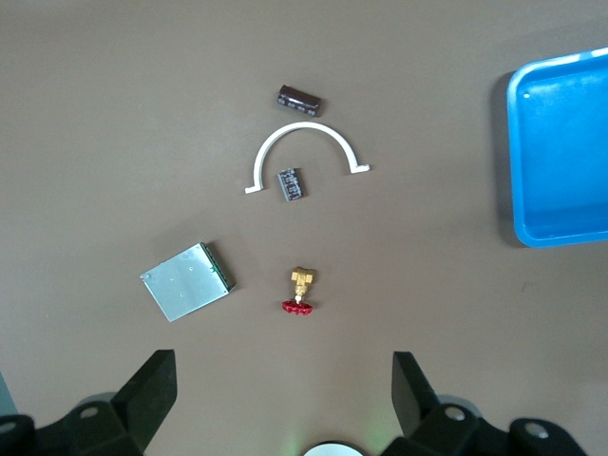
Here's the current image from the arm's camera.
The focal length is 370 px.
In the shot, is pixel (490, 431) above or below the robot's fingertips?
below

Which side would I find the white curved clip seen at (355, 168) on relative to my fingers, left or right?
right

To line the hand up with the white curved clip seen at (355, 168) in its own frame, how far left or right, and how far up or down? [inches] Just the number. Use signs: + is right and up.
3.3, 4.9

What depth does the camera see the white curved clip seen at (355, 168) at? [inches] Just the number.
22.1

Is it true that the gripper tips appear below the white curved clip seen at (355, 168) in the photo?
yes

